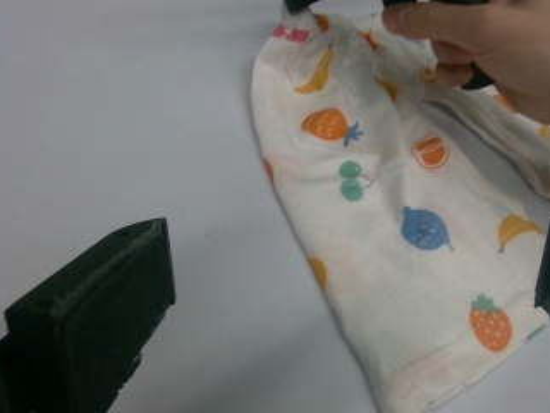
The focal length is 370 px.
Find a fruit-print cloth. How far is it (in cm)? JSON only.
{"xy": [421, 241], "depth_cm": 20.6}
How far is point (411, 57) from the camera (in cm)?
30.6
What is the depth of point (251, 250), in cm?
18.2
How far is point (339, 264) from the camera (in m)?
0.187
